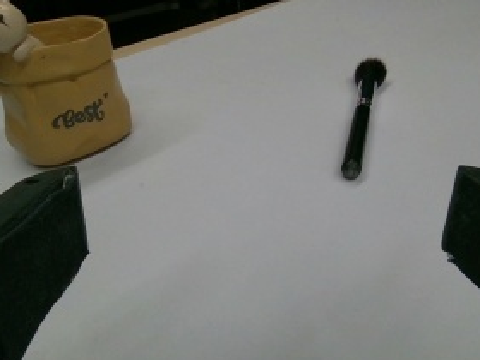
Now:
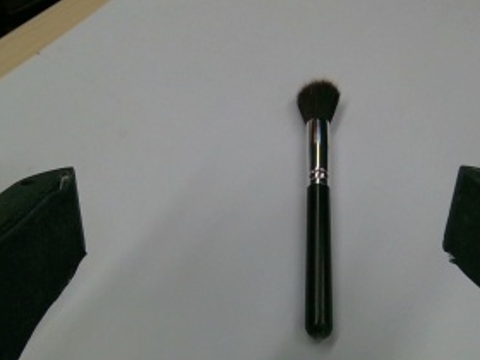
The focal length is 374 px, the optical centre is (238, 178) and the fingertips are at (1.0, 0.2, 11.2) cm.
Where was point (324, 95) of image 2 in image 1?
[375, 67]
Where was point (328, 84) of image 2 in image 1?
[378, 62]
